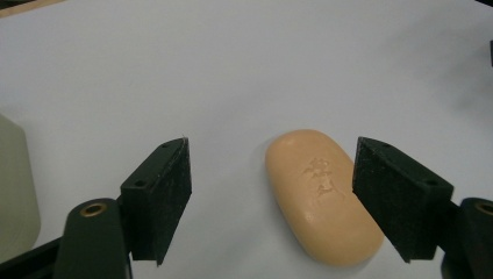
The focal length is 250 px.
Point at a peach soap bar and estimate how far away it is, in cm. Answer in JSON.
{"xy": [320, 201], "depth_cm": 14.7}
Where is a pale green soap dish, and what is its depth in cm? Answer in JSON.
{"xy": [14, 192], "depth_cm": 15.7}
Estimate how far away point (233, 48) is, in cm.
26.4
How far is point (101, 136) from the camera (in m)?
0.20
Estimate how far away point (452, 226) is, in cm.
6.3
